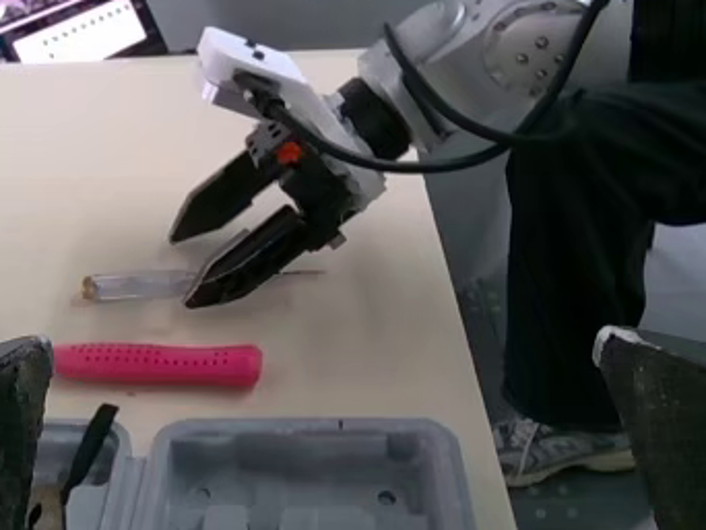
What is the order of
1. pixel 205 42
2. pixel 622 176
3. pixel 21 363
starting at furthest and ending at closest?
pixel 622 176 > pixel 205 42 > pixel 21 363

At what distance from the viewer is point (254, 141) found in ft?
1.293

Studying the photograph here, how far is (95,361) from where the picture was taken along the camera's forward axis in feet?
1.176

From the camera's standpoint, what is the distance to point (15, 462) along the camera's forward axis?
0.085 metres

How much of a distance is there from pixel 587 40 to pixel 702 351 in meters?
0.293

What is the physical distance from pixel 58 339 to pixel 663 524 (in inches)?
13.38

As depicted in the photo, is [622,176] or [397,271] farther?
[622,176]

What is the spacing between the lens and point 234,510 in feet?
0.929

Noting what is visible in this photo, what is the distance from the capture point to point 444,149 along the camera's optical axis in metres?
0.401

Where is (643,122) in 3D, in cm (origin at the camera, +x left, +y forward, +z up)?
(-33.6, 99.3, 16.5)

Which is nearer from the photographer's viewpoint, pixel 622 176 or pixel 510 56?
pixel 510 56

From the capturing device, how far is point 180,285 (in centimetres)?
41.9

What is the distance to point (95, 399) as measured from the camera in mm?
353

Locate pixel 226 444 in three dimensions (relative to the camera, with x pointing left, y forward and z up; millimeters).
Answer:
(49, 311, -70)

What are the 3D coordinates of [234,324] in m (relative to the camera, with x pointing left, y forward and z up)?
(0.058, 0.397, -0.030)

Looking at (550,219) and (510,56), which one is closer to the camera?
(510,56)

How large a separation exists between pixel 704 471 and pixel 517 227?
1.011m

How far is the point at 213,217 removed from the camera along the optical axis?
1.428 feet

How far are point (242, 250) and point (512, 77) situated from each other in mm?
150

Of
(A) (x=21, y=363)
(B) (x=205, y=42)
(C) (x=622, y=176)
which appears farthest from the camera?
(C) (x=622, y=176)

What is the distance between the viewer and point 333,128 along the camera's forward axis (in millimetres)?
380

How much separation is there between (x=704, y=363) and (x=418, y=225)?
0.383 meters

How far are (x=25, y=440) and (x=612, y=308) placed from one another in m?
1.062
